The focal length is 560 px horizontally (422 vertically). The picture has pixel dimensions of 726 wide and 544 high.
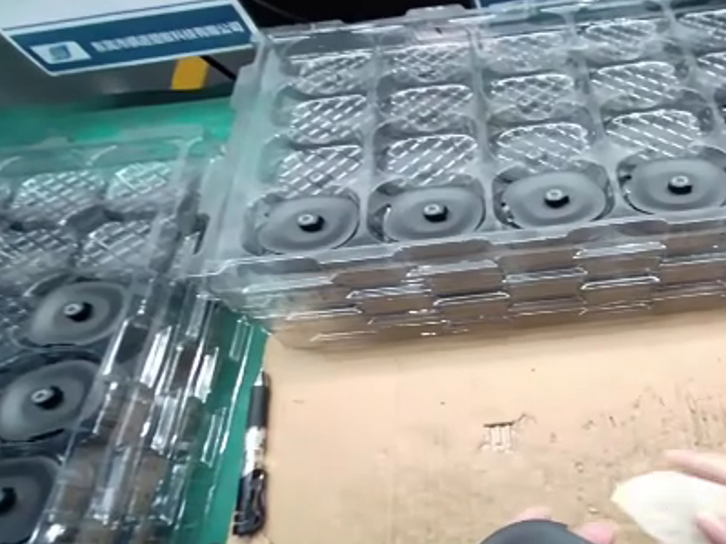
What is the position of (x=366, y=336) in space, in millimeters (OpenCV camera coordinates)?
(3, 59, 417)

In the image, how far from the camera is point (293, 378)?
0.425 metres

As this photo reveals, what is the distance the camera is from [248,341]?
1.517 ft

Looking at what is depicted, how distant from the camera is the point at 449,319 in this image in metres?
0.388

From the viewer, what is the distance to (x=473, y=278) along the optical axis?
347mm

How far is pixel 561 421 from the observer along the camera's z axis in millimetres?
326

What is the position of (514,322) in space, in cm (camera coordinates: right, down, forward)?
(10.0, 4.3, 38.1)

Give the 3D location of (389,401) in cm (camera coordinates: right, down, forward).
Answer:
(1.5, 11.4, 38.6)

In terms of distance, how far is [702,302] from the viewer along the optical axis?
346mm

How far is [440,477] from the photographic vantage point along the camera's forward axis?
0.334 m

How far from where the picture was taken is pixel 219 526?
1.238ft

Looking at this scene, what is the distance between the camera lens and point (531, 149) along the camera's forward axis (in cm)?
39.9
